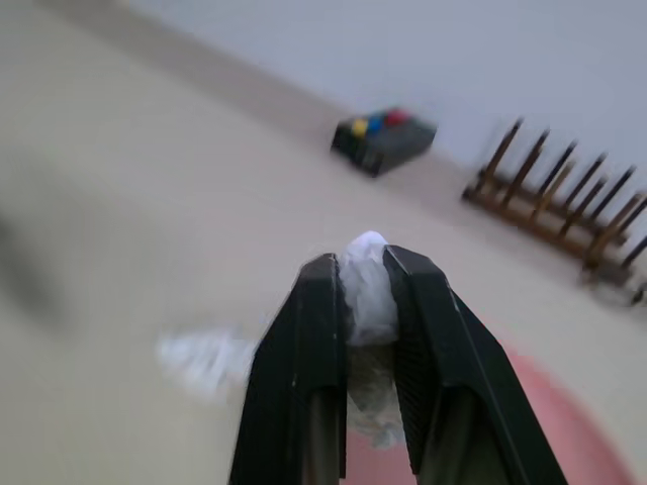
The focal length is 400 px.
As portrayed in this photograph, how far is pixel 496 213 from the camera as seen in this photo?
1.660ft

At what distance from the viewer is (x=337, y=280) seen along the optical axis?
0.073 meters

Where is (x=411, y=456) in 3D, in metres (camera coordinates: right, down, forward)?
(0.017, 0.039, 0.071)

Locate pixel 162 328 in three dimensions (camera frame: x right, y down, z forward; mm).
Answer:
(-100, 56, 253)

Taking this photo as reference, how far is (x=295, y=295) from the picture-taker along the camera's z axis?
0.228 feet

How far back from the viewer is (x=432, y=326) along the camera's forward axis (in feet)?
0.208

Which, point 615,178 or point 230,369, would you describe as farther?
point 615,178

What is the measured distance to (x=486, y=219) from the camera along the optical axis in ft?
1.655

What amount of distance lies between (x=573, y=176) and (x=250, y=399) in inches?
24.16

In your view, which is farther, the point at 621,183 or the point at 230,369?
the point at 621,183

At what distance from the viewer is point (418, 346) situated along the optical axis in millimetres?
65

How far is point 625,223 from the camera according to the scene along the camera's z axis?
0.515 metres

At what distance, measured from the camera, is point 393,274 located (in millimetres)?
79

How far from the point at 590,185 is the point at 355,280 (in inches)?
23.03

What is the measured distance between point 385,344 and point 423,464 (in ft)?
0.070

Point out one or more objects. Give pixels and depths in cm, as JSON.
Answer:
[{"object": "small white crumpled wad", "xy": [366, 274], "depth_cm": 8.1}]

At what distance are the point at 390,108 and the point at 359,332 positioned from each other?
0.616 meters

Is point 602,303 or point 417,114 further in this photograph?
point 417,114
